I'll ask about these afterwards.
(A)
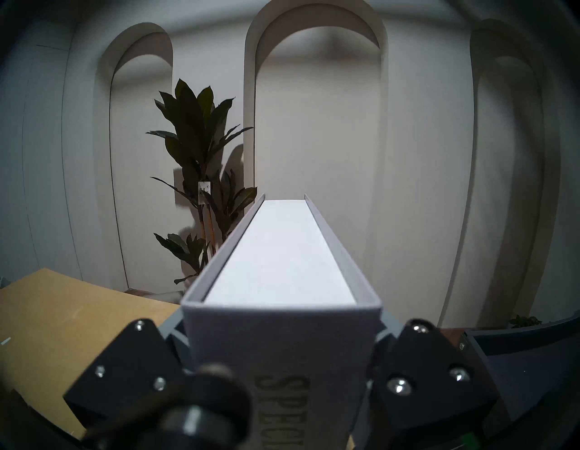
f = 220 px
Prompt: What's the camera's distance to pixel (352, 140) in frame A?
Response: 1.33 m

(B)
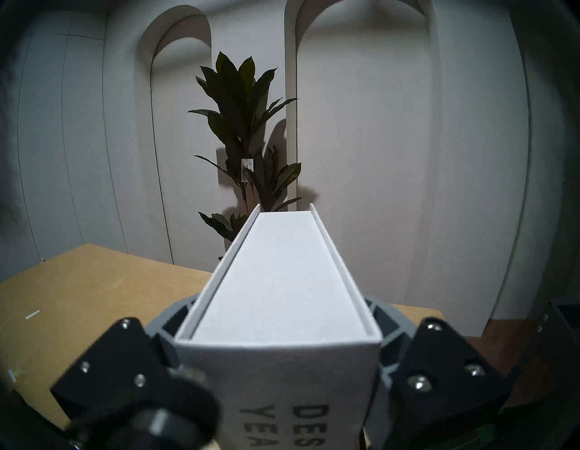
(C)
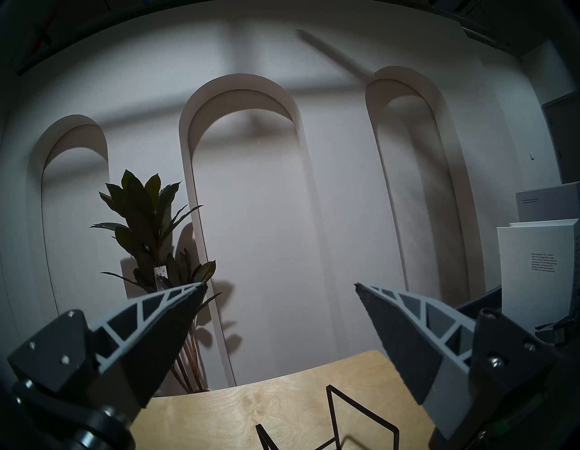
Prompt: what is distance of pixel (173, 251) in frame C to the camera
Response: 1.28 m

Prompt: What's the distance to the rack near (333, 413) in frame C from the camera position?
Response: 0.28 m

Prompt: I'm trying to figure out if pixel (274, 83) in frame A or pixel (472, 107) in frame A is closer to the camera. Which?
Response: Pixel (472, 107) in frame A

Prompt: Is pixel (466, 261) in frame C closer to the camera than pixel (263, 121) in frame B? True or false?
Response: False

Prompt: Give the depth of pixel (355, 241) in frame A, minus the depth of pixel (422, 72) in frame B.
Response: 0.41 m

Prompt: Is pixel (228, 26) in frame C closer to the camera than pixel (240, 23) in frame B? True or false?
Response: False

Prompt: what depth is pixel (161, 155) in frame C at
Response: 1.30 m

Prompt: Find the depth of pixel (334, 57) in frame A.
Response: 1.23 m

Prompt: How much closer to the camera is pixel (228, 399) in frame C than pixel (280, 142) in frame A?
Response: 0.97 m

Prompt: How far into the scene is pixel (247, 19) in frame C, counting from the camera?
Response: 1.42 m

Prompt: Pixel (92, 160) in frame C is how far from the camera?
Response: 1.41 m

